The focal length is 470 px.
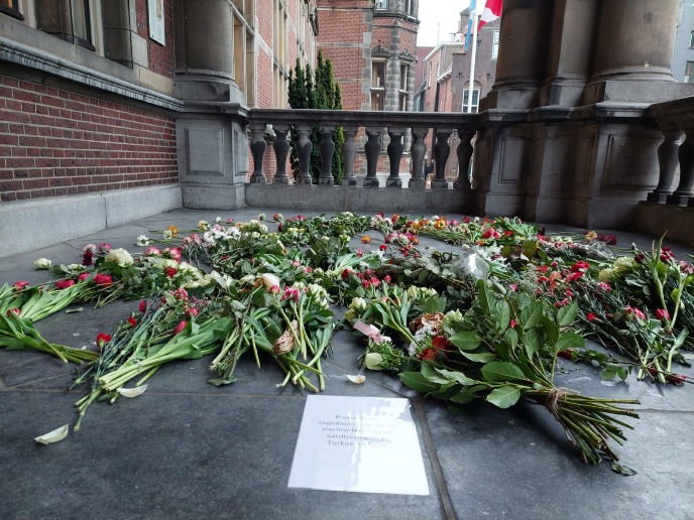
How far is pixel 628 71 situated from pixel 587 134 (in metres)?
0.73

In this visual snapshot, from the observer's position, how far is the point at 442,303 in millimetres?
1872

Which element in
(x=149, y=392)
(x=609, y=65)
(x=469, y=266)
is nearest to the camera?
(x=149, y=392)

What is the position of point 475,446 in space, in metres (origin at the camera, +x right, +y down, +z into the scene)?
(0.34, 0.50, 1.25)

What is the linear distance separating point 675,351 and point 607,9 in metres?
4.81

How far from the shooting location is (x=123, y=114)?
4824 mm

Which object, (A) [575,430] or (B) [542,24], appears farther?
(B) [542,24]

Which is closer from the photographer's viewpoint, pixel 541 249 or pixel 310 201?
pixel 541 249

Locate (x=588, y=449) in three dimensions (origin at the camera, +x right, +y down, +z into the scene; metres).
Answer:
(0.61, 0.48, 1.17)

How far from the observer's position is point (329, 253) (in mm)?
2922

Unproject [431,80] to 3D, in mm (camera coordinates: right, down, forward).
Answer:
(9872, -21104, 54719)

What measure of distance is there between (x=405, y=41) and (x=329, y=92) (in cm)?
1898

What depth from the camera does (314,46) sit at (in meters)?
24.0

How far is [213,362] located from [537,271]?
74.9 inches

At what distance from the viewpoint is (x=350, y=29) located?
24531mm

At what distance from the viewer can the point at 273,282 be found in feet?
6.63

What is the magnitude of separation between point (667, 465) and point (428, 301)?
0.92 meters

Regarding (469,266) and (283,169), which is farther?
(283,169)

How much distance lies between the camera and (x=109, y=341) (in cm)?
167

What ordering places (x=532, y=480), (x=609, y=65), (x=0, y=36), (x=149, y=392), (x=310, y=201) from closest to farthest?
(x=532, y=480), (x=149, y=392), (x=0, y=36), (x=609, y=65), (x=310, y=201)

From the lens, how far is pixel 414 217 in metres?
6.11

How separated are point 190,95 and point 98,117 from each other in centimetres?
190

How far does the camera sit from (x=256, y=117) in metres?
6.60
